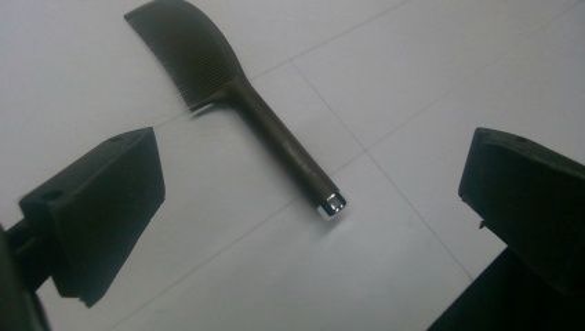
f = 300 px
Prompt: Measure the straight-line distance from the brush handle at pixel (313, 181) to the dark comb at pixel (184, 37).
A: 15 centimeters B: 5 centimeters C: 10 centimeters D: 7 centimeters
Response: A

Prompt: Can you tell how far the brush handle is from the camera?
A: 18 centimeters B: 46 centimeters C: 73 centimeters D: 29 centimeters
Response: A

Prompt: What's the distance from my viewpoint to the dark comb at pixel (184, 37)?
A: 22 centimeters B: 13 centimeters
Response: A

